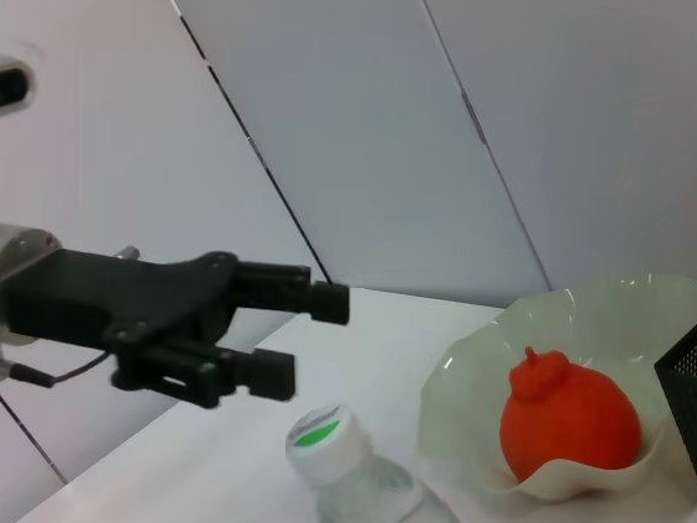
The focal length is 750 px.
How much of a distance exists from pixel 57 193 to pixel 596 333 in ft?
1.95

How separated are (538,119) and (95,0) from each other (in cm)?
54.3

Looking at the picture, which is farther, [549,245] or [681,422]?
[549,245]

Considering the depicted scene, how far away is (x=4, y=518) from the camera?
84.4 cm

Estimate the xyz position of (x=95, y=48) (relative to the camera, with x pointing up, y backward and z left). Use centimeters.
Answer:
(23.6, -85.2, 28.0)

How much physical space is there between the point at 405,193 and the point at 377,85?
11.6 cm

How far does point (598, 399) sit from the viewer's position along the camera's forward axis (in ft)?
1.46

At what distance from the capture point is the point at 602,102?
0.51 meters

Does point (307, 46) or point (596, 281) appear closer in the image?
point (596, 281)

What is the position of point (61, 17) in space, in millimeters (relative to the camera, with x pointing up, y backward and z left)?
(264, -834, 311)

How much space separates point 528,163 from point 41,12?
55.7 centimetres

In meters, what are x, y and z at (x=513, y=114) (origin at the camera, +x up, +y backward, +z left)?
(0.114, -0.578, -0.128)

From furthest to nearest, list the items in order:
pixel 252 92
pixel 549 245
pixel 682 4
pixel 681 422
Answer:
1. pixel 252 92
2. pixel 549 245
3. pixel 682 4
4. pixel 681 422

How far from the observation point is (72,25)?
33.06 inches

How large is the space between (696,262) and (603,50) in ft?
0.54

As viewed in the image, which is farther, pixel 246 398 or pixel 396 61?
pixel 246 398

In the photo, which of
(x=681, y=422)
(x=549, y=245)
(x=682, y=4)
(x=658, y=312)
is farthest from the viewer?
(x=549, y=245)

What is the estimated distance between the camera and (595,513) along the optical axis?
0.44 metres

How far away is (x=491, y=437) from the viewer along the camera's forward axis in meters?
0.53

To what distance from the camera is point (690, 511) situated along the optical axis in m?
0.41

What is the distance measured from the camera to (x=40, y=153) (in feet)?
2.72

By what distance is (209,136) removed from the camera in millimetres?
919

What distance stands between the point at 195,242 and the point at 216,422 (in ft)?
0.75
